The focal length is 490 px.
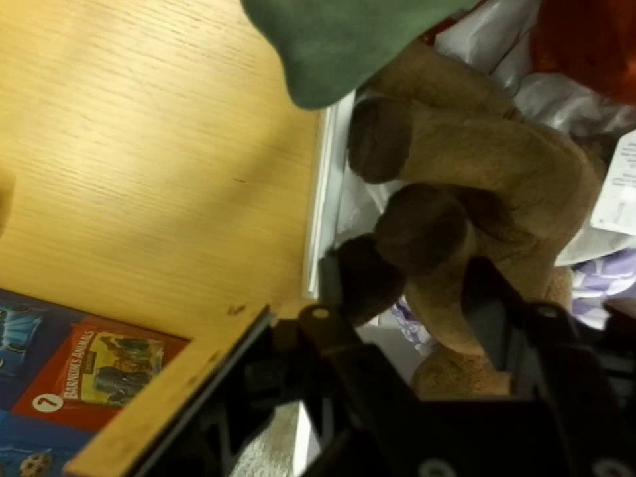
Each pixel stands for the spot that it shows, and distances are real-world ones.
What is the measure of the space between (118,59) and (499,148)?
0.247 meters

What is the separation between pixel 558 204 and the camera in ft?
0.536

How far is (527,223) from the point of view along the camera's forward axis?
0.548 ft

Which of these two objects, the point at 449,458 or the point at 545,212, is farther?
the point at 545,212

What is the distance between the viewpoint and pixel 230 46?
30.5cm

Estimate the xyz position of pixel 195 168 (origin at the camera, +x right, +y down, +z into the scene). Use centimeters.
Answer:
(-8.2, -4.7, 32.7)

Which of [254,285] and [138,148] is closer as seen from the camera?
[138,148]

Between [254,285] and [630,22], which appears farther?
[254,285]

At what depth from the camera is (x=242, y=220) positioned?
340 mm

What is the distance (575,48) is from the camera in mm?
169

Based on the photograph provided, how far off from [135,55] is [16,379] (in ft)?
0.653

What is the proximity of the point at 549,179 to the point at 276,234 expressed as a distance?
8.42 inches

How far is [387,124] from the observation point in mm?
152

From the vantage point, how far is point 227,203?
336 mm

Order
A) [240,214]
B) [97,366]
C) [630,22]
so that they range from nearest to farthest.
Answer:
[630,22], [97,366], [240,214]

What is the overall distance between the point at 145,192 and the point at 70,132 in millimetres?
58

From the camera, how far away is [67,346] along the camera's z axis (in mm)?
301

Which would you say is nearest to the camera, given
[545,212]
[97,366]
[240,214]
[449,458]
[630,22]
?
[449,458]

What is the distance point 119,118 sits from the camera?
0.314 metres

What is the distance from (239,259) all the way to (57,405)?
14.3 cm

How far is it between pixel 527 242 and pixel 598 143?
0.065 metres

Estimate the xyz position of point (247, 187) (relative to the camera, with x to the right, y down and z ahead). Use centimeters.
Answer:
(-4.8, -3.5, 33.3)

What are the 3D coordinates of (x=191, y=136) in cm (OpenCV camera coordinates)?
(-8.3, -6.7, 32.0)
